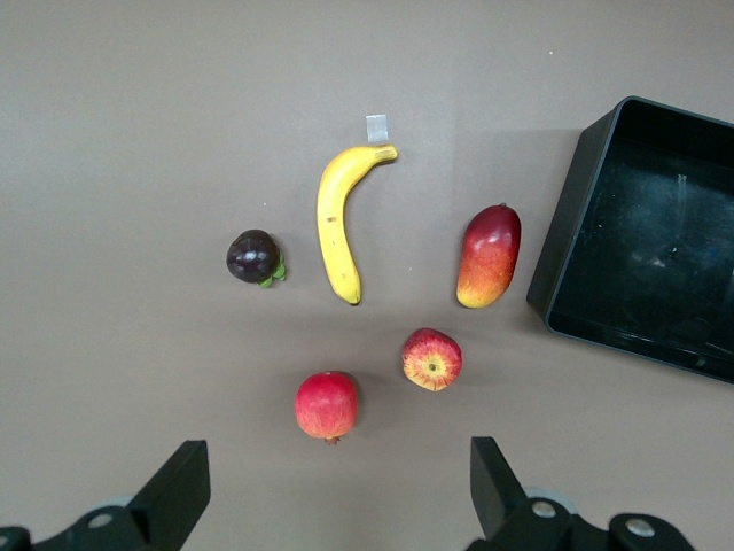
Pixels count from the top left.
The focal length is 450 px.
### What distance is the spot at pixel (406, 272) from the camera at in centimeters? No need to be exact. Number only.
55

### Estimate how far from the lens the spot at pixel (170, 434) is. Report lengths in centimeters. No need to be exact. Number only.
59

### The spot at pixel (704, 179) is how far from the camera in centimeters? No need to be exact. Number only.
51

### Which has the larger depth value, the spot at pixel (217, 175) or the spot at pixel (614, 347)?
spot at pixel (217, 175)

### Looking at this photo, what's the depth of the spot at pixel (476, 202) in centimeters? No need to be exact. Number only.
53

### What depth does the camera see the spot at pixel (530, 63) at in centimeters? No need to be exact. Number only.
50

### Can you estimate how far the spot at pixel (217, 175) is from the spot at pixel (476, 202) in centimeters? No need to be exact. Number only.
31

